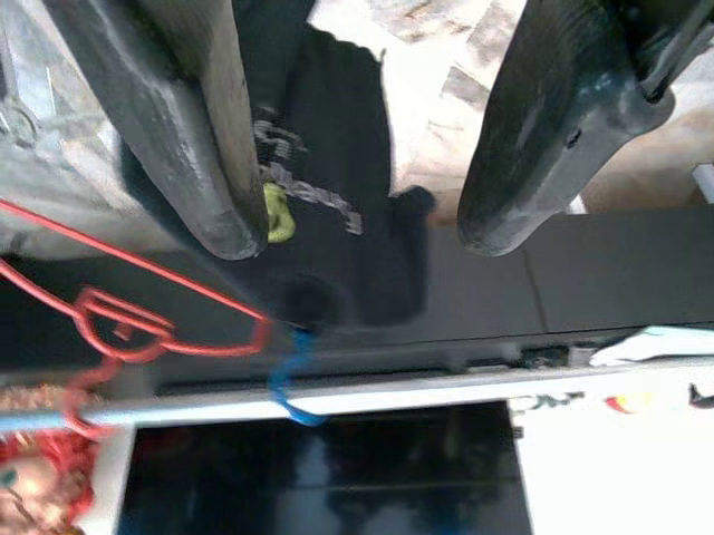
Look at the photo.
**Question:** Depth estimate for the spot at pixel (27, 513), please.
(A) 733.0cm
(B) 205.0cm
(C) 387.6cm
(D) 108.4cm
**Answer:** D

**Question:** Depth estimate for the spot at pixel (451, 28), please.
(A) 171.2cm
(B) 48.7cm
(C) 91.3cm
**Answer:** C

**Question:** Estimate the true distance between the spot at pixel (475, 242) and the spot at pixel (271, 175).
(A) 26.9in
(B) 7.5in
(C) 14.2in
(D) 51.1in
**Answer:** C

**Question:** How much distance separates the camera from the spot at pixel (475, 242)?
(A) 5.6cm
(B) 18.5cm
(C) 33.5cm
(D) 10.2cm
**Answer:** D

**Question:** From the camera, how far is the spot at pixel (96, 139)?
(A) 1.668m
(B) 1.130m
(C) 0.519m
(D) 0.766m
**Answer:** B

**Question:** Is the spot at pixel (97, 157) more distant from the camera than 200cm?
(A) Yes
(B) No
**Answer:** B

